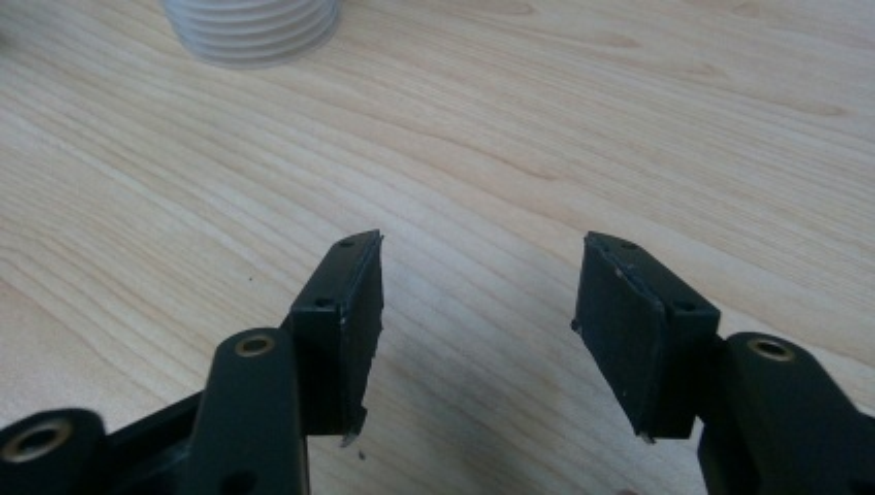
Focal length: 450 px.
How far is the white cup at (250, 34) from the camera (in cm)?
17.6
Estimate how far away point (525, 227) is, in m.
0.142
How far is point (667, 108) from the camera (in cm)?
17.6
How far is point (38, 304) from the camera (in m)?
0.123
